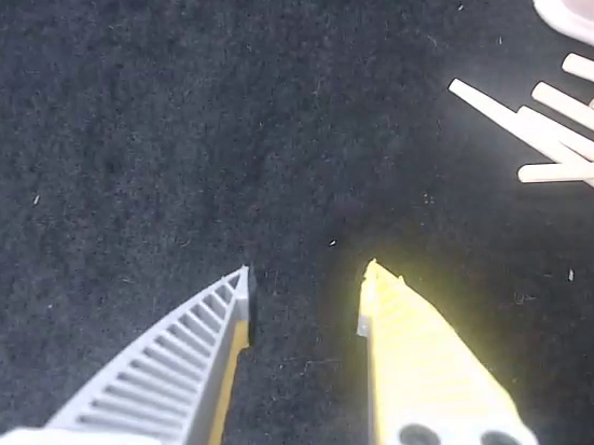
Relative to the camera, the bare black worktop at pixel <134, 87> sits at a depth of 0.17 metres.
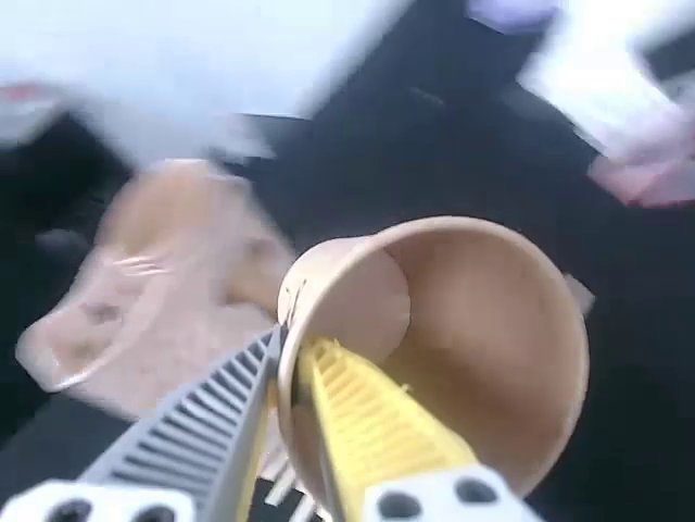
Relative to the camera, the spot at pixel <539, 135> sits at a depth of 0.46 metres.
